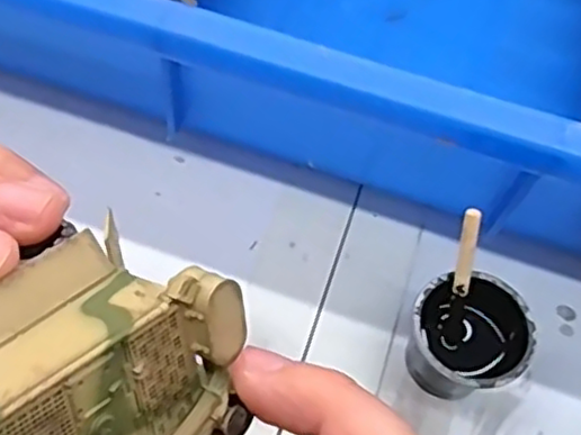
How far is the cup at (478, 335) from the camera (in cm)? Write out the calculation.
Edges: (408, 338), (536, 338)
Real span: about 4.2 cm
Span in pixels = 536 - 408 = 128 px
Focal length: about 740 px
Depth = focal length * real span / span in pixels = 740 * 4.2 / 128 = 24.3 cm
